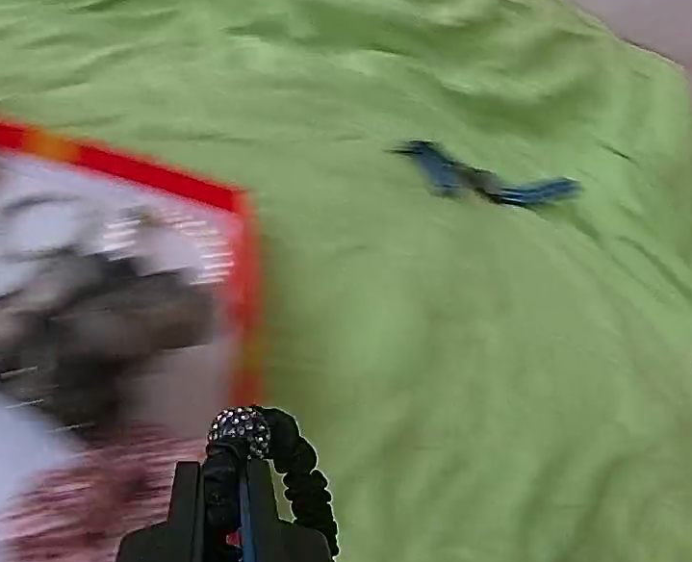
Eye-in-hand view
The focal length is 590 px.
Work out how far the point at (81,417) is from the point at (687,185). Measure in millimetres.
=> roughly 741 millimetres
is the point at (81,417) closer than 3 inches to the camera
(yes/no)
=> no
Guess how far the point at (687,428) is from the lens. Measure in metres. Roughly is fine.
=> It's about 0.49 metres away.
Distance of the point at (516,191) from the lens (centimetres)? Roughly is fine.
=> 61 centimetres from the camera.
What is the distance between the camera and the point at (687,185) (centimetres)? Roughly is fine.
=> Maybe 67 centimetres.
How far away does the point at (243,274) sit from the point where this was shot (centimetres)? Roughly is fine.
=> Depth: 31 centimetres.
